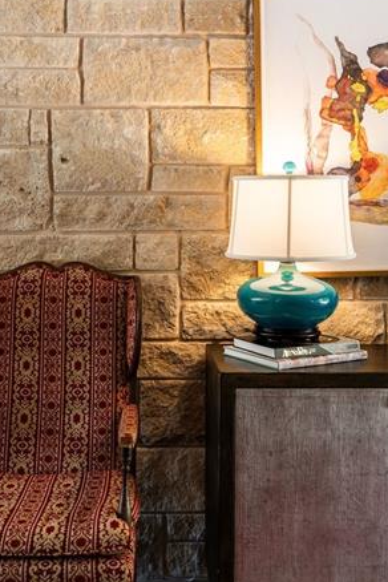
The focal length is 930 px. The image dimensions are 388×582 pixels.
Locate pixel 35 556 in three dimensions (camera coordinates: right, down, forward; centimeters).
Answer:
(-38, 64, 226)

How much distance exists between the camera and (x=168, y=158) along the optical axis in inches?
120

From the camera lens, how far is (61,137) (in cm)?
303

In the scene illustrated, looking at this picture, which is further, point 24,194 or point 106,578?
point 24,194

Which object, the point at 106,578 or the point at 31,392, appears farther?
the point at 31,392

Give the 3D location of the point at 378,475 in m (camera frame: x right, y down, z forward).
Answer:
(0.51, 0.51, 2.62)

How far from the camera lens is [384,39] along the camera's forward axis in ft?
9.95

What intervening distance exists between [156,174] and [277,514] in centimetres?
116

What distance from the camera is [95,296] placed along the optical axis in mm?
2906

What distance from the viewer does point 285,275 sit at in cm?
283

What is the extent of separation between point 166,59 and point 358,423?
1326 millimetres

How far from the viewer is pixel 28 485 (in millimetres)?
2581

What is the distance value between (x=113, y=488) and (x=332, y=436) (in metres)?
0.62

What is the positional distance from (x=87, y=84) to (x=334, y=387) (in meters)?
1.28

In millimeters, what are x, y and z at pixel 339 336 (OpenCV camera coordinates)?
(472, 148, 3044)

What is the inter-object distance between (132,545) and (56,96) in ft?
4.83

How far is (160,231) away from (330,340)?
0.68m

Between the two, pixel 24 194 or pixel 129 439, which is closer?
pixel 129 439

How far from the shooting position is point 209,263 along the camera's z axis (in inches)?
122

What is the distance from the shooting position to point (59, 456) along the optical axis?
2827mm

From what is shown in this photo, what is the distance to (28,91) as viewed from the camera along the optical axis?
9.89 ft
